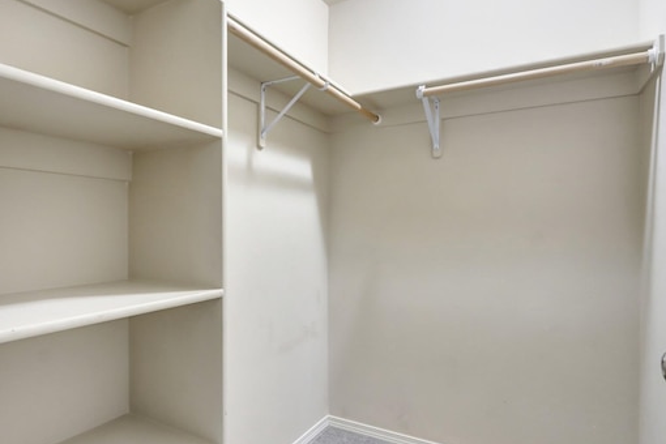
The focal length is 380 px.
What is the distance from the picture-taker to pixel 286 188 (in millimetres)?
1960

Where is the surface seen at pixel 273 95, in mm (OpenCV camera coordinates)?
(-287, -604, 1834)

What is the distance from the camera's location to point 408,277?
6.94ft

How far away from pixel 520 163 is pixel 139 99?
1.67 m

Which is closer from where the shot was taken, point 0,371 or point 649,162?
point 0,371

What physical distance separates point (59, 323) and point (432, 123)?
1776 mm

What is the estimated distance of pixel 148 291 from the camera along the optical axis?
979 mm

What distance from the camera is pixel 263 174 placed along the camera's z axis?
1.80 m

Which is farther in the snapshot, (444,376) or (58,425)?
(444,376)

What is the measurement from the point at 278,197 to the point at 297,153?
29 centimetres

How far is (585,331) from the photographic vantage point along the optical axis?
1.76 metres

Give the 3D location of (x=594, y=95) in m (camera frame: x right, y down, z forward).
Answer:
(1.16, -0.56, 1.73)

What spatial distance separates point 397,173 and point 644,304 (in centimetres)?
122

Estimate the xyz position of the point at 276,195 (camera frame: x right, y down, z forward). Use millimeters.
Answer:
(-282, -132, 1886)

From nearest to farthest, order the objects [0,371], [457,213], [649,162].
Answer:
[0,371]
[649,162]
[457,213]

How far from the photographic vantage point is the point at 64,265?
103 cm

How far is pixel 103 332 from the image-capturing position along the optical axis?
111cm

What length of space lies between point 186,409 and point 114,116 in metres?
0.80

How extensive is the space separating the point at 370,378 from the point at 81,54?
6.57 ft

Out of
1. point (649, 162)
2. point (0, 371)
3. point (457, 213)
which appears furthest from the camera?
point (457, 213)

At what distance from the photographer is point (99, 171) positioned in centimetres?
109

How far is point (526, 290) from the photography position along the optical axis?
1865mm

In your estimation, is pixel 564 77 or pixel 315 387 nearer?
pixel 564 77
